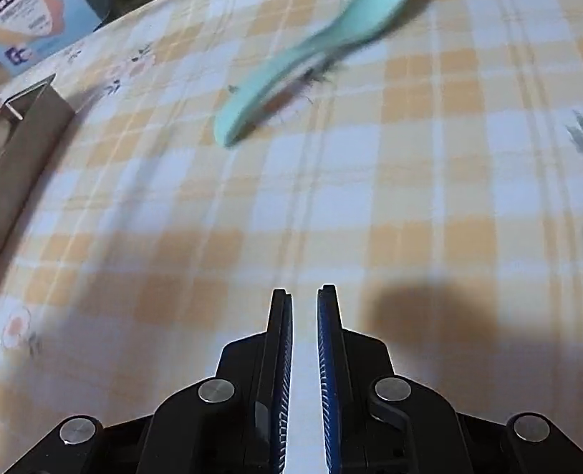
(1) which one is more distant pixel <84, 290> or pixel <329, 276>
Solution: pixel <84, 290>
(2) Of the two, pixel <200, 52> and pixel <523, 29>, which is closest to the camera?
Solution: pixel <523, 29>
(3) depth check: pixel <430, 49> beyond pixel <90, 197>? Answer yes or no.
Solution: No.
(4) Pixel <155, 167> closer than 60 cm to the lens? Answer yes or no.
Solution: Yes.
